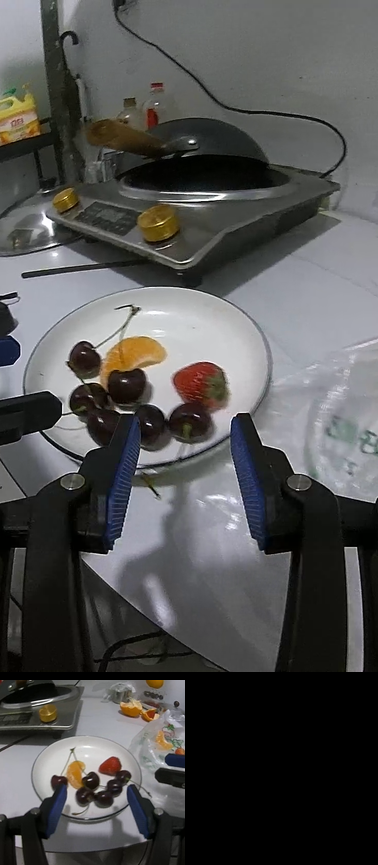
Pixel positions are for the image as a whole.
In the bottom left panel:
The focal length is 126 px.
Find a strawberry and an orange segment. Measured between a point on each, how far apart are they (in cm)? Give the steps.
Strawberry: pixel (110, 765), depth: about 21.4 cm
Orange segment: pixel (76, 773), depth: about 20.1 cm
Difference in the image plane: about 5.7 cm
Depth difference = 21.4 - 20.1 = 1.3 cm
Distance = sqrt(difference in the image plane^2 + depth difference^2) = sqrt(5.7^2 + 1.3^2) = 5.8 cm
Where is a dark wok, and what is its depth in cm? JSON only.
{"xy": [35, 695], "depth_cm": 32.4}
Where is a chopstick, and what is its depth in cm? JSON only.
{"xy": [0, 750], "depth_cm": 26.0}
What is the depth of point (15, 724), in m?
0.241
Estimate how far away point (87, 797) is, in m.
0.165
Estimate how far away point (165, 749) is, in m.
0.313
